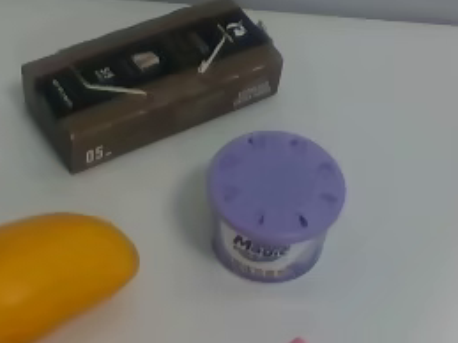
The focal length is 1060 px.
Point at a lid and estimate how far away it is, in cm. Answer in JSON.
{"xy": [278, 188], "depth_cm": 57.5}
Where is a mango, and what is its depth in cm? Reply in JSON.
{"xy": [22, 276], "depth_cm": 52.5}
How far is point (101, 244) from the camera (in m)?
0.552
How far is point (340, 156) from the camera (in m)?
0.667
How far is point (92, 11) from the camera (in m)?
0.724
